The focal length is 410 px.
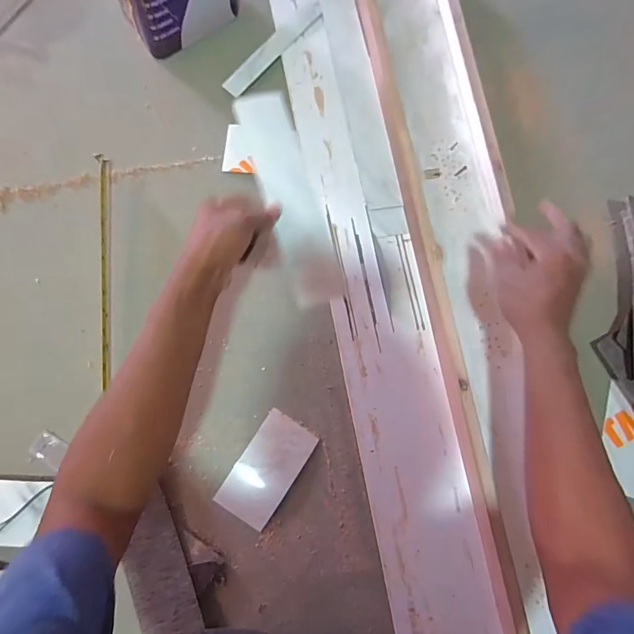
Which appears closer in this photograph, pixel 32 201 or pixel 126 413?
pixel 126 413

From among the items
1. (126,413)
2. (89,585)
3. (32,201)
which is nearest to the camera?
(89,585)

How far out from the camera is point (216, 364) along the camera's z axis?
58.2 cm

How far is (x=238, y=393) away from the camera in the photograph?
1.873ft

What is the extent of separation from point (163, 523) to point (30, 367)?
348mm

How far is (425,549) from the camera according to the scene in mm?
538

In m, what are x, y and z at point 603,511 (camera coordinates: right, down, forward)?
(0.263, 0.182, 0.379)

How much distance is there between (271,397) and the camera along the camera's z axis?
57.7cm

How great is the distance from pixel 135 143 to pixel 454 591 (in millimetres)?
818

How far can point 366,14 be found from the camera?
744mm

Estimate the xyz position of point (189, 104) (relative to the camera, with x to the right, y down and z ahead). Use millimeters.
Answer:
(-208, -336, 685)

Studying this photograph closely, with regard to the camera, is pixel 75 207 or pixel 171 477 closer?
pixel 171 477

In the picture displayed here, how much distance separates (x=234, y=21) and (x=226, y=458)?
706 mm

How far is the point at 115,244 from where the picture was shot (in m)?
0.595

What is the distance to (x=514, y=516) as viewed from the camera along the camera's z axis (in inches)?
20.76

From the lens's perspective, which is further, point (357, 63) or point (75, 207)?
point (357, 63)

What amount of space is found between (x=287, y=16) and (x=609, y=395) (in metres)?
0.797

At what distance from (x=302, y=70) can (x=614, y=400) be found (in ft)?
2.317

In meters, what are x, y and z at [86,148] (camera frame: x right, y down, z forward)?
(-0.361, -0.257, 0.644)

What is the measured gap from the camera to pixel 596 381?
0.643m

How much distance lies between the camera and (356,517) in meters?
0.546

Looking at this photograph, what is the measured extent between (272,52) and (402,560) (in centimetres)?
80.6

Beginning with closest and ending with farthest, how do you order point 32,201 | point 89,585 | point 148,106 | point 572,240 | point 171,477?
point 89,585, point 572,240, point 171,477, point 32,201, point 148,106
